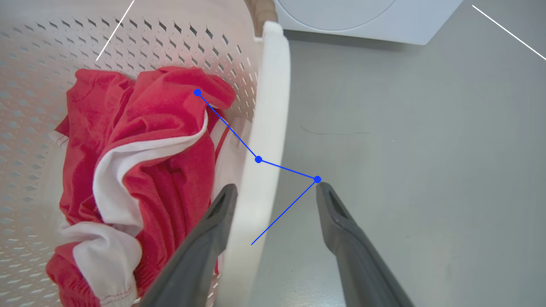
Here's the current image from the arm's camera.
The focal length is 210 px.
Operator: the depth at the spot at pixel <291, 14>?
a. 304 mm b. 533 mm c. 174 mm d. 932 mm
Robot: c.
